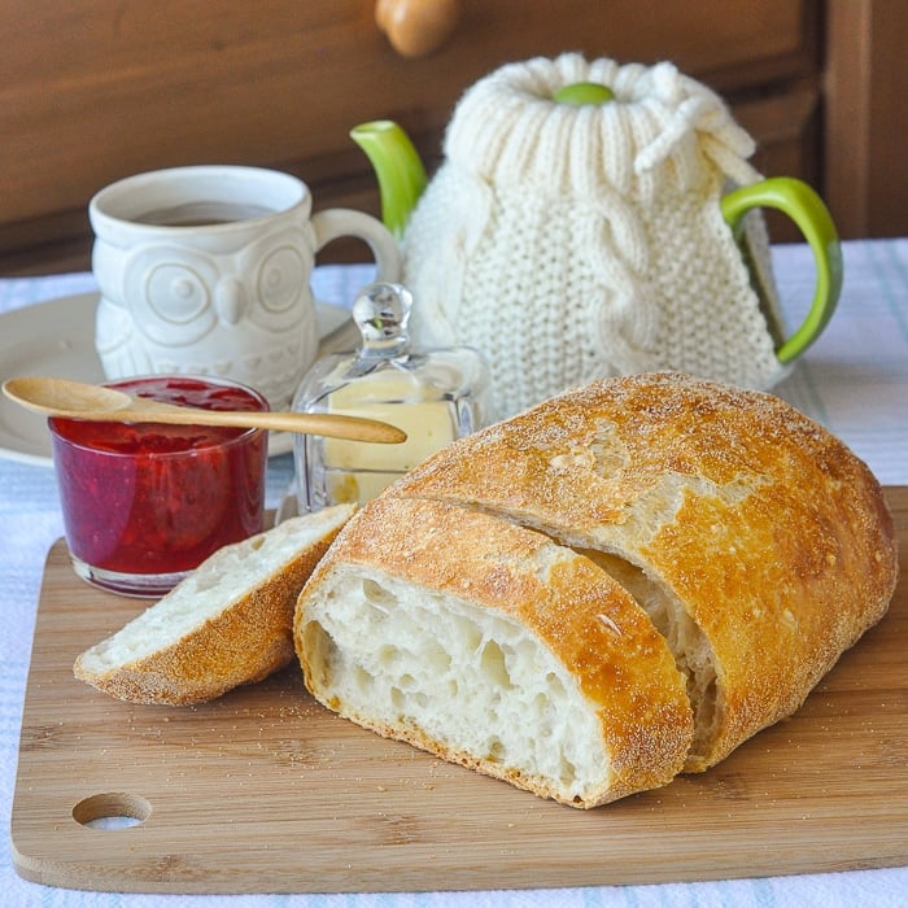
What distance is the glass jam jar from the camera at? Give it in cm. Roughly is fine. -> 86 cm
Camera distance of the loaf of bread at (601, 586)? Give it in cm. Roughly is fine. -> 74 cm
Give the depth of the glass butter dome relative to the camera. Give it in cm. Roughly is fine. -> 90 cm
Do you think the white owl mug or the spot at (148, 684) is closer to the camera? -> the spot at (148, 684)
In terms of distance to the camera, which is greater: the spot at (579, 629) or the teapot? -> the teapot
